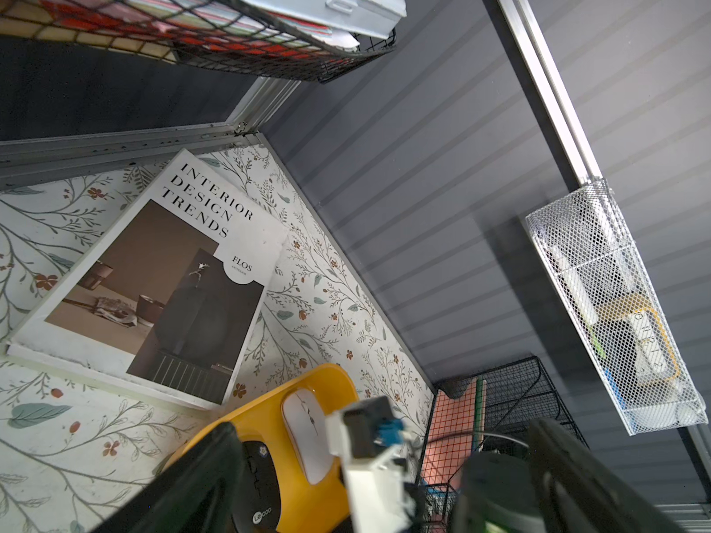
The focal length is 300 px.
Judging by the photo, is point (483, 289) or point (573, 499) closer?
point (573, 499)

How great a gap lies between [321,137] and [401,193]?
0.194 meters

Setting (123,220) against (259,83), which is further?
(259,83)

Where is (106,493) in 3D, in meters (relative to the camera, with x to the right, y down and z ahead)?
(-0.212, 0.183, 0.276)

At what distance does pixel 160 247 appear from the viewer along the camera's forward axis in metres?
0.352

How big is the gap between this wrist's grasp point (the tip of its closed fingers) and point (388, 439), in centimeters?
14.4

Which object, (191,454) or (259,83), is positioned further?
(259,83)

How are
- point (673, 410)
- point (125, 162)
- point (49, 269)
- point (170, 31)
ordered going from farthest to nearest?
1. point (673, 410)
2. point (125, 162)
3. point (49, 269)
4. point (170, 31)

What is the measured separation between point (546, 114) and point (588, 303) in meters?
0.290

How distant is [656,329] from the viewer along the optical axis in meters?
0.417

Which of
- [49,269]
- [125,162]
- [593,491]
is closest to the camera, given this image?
[593,491]

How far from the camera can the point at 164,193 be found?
14.86 inches

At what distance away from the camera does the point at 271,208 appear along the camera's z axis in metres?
0.557

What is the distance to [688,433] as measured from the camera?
0.554 meters

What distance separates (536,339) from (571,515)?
62.9 centimetres

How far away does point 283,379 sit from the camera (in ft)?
1.447

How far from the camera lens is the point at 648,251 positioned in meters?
0.460

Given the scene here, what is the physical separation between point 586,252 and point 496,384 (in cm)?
37.6

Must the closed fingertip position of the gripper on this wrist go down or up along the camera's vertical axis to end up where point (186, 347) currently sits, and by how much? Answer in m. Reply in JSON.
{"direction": "down", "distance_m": 0.029}

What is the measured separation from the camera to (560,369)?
1.996 ft

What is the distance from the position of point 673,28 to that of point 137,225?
69.9 centimetres

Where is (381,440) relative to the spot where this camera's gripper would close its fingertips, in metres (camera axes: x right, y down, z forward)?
(0.011, 0.068, 0.122)

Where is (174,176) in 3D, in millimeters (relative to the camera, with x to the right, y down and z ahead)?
(-224, -106, 397)

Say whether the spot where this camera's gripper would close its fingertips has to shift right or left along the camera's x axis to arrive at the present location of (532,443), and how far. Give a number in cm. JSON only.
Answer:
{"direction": "right", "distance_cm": 4.7}

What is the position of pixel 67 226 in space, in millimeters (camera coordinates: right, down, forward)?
(-291, -38, 333)

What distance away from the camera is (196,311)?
1.150 ft

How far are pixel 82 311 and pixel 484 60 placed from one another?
583 millimetres
